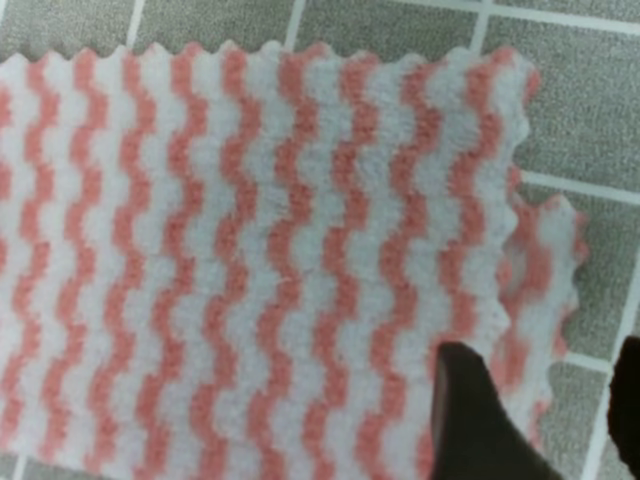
Depth to the surface at (x=21, y=317), please.
(1) 0.171 m
(2) 0.122 m
(1)
Is the surface at (x=33, y=460) nearer the camera than the surface at (x=356, y=464), or is it the reverse?
(1) the surface at (x=33, y=460)
(2) the surface at (x=356, y=464)
(2)
Need depth of the surface at (x=504, y=340) from the camera.
(1) 0.143 m
(2) 0.098 m
(1)
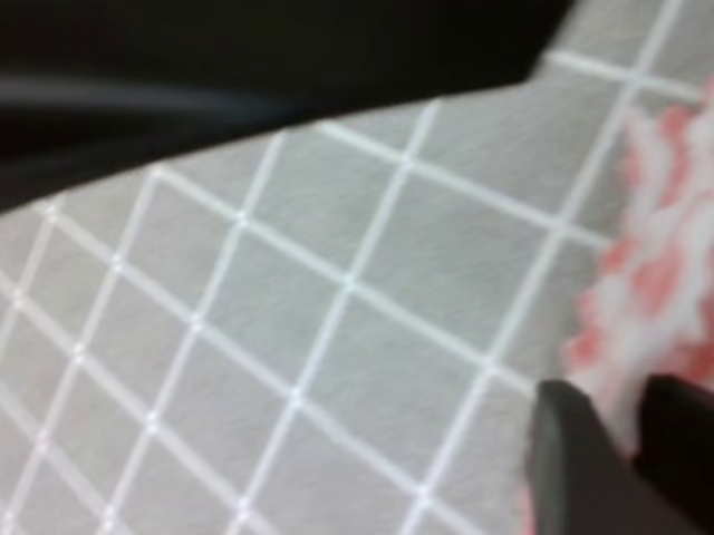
Depth to the surface at (x=129, y=265), please.
(1) 0.255 m
(2) 0.132 m
(1)
Is the surface at (x=463, y=336) nearer the camera than the surface at (x=198, y=262), or is it the reverse?
(1) the surface at (x=463, y=336)
(2) the surface at (x=198, y=262)
(1)
Need depth of the surface at (x=710, y=252) from the camera.
(1) 0.145 m
(2) 0.252 m
(3) 0.083 m
(1)
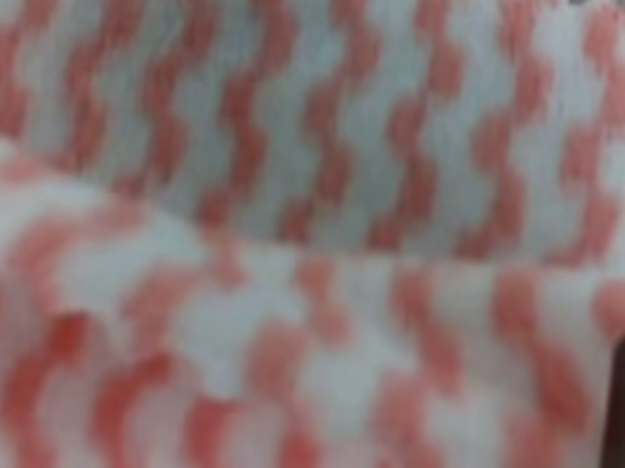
Depth to the surface at (x=40, y=12), please.
(1) 0.104 m
(2) 0.188 m
(3) 0.339 m
(2)
Need depth of the surface at (x=88, y=21) from the camera.
(1) 0.087 m
(2) 0.127 m
(3) 0.276 m
(4) 0.187 m
(4)
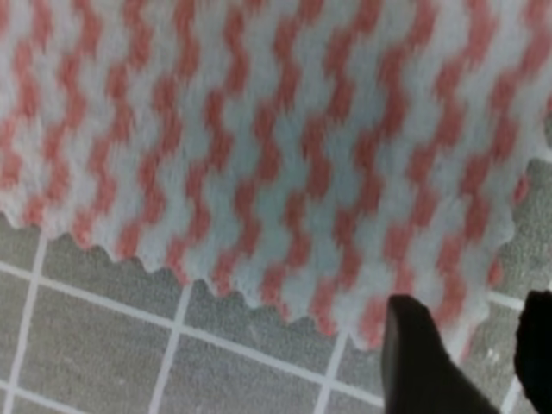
Depth to the surface at (x=74, y=289), please.
(1) 0.710 m
(2) 0.353 m
(3) 0.175 m
(3)
Need depth of the surface at (x=341, y=56) from the camera.
(1) 0.039 m
(2) 0.151 m
(3) 0.097 m
(4) 0.062 m
(2)
